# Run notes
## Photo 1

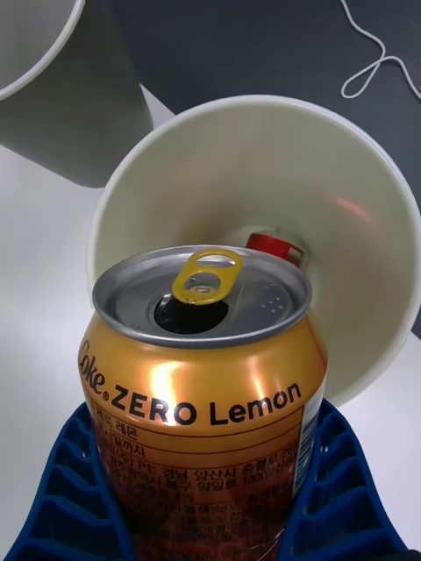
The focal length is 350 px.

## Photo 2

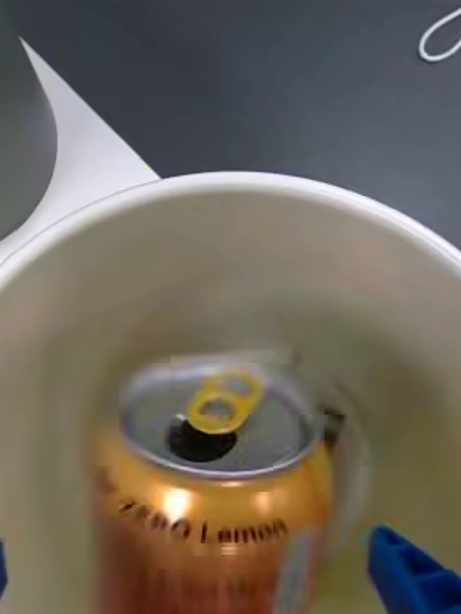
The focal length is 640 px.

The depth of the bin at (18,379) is 9in.
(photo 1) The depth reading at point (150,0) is 24in.
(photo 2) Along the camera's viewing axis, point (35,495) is 11in out.
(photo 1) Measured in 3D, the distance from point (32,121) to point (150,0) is 18in.
